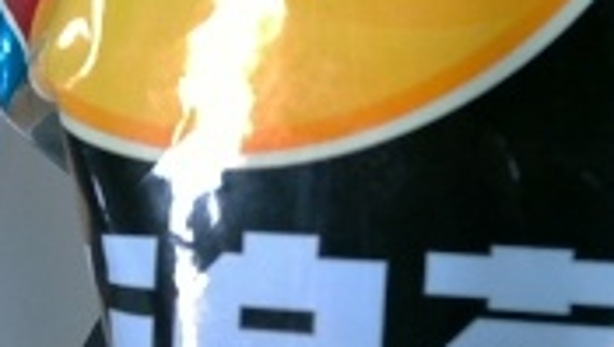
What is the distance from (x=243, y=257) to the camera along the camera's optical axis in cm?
6.2

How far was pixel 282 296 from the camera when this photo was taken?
0.204 ft

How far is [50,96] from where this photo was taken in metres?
0.07

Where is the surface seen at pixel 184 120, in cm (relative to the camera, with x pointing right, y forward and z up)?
(-1.0, 6.3, 0.4)

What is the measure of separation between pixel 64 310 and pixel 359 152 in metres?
0.15

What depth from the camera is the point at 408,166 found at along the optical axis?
0.06 metres

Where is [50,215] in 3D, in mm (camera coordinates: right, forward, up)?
(-64, 189, -11)

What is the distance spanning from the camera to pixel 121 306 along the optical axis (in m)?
0.07

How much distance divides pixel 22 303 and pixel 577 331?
0.15 meters

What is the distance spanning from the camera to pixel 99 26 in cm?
6.5

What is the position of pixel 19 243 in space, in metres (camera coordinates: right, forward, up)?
(-0.069, 0.181, -0.017)

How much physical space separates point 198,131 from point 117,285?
0.050 ft

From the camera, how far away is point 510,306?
0.06 m

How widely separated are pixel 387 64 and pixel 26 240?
14.5cm

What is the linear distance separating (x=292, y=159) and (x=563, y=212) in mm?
21

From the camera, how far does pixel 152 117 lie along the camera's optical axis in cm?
6.4

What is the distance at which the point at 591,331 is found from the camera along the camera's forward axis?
0.06m
